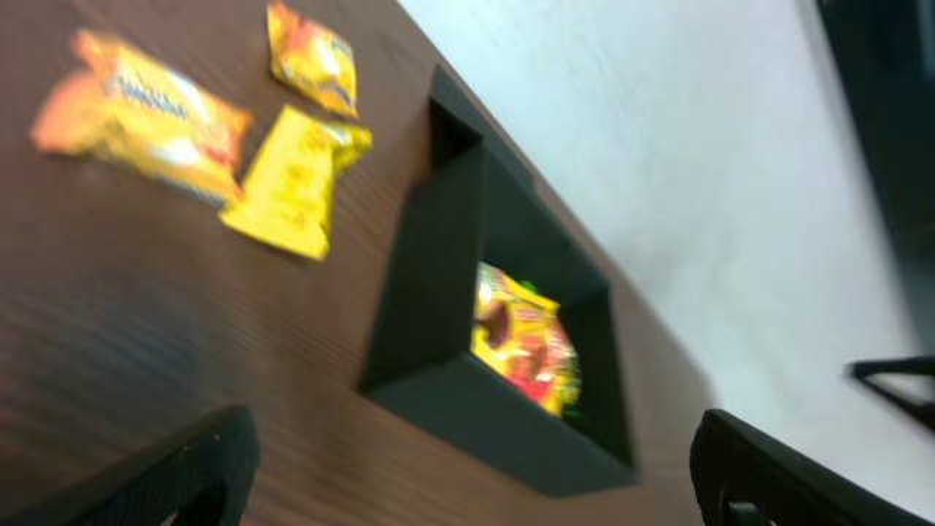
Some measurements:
Operator: Left or right: where is the long packet at pixel (124,111) relative to the jaws?
[A] right [B] left
Robot: [B] left
Operator: the move, not forward, that aims the claw at the yellow candy packet at pixel (310,148)?
[A] 0.090m right and 0.014m up [B] 0.090m left and 0.014m up
Robot: [B] 0.090m left and 0.014m up
Operator: In the tool frame, what's the up-or-down component of the offset to the long packet at pixel (124,111) from the tool axis?
[A] 0.043m down [B] 0.043m up
Robot: [B] 0.043m up
Operator: Moving forward 0.25m along where it's aimed, does the hand stay short of the yellow candy packet at pixel (310,148)?
[A] No [B] Yes
Robot: [A] No
